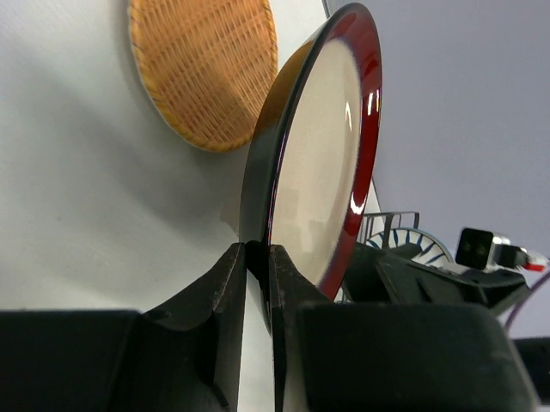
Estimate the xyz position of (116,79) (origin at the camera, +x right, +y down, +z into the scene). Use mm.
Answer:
(-110, -93, 235)

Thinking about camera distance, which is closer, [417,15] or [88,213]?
[88,213]

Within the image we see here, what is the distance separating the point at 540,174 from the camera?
60.3cm

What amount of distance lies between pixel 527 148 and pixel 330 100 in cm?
54.2

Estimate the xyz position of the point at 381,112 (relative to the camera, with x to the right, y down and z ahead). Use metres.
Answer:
(0.213, -0.190, 0.645)

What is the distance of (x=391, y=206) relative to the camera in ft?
2.941

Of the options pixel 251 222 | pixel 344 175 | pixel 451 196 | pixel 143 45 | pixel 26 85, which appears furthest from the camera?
pixel 451 196

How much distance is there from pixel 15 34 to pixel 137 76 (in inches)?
3.05

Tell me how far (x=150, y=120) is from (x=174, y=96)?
0.026 m

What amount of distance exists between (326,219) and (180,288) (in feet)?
0.510

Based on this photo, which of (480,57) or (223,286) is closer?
(223,286)

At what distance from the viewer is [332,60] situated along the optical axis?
19.4 centimetres

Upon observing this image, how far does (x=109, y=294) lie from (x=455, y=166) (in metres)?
0.671

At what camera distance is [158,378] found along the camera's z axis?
0.044 m

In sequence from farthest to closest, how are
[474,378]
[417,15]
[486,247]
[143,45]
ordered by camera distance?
1. [417,15]
2. [486,247]
3. [143,45]
4. [474,378]

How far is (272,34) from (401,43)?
26.9 cm

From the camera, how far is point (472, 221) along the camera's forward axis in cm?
80.2

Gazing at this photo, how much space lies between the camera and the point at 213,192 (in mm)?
336

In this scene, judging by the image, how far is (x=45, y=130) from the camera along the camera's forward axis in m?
0.203

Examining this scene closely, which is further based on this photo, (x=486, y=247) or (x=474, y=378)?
(x=486, y=247)

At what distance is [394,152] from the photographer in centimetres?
72.1

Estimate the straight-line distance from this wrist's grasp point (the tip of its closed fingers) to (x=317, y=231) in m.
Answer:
0.111

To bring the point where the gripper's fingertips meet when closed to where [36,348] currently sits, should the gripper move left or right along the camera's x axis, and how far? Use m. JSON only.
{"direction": "left", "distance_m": 0.017}

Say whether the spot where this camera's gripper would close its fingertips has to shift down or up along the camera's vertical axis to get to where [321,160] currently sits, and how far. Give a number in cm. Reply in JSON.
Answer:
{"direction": "up", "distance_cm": 5.1}

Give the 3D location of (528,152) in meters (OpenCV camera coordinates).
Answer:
(0.446, -0.103, 0.576)

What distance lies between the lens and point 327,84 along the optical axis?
0.202 metres

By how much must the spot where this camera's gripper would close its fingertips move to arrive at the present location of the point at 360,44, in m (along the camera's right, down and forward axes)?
(0.060, -0.120, 0.056)
